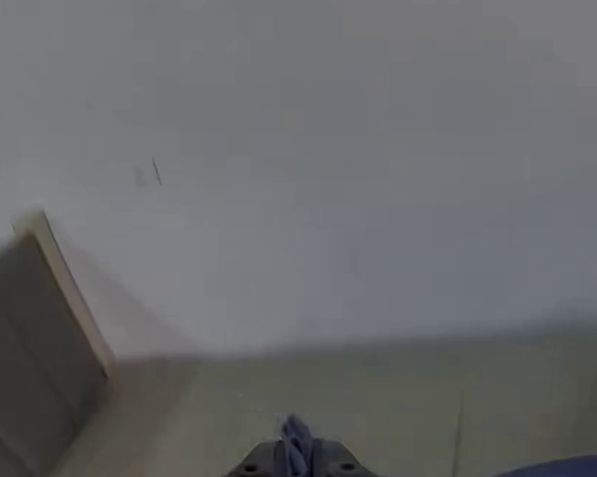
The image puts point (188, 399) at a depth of 685 mm.
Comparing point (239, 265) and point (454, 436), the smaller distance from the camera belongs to point (454, 436).
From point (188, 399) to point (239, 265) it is 258 mm.
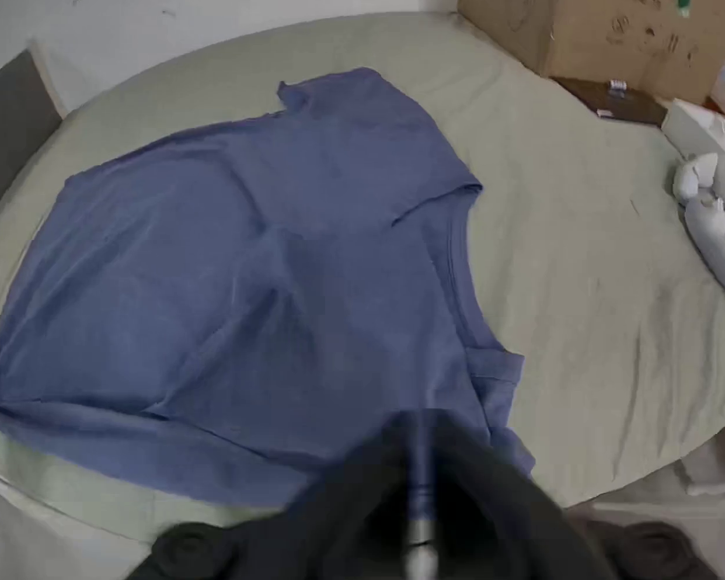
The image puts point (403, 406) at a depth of 189 mm.
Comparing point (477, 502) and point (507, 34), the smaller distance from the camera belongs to point (477, 502).
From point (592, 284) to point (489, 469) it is 227 mm.
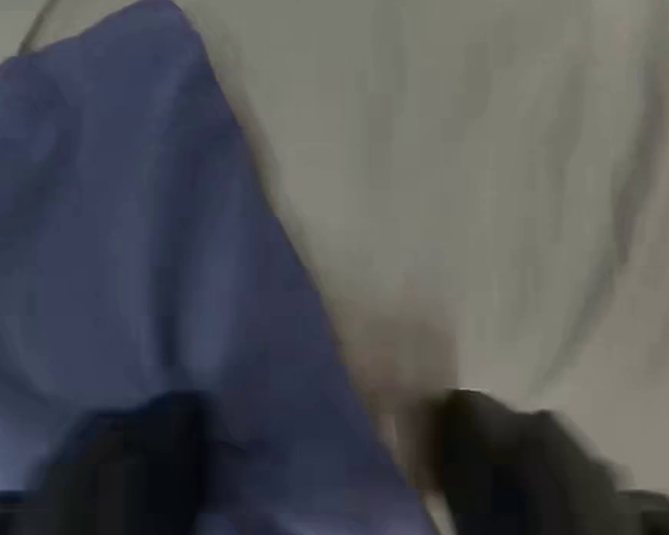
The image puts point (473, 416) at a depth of 97 mm.
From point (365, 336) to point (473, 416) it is 33 mm.
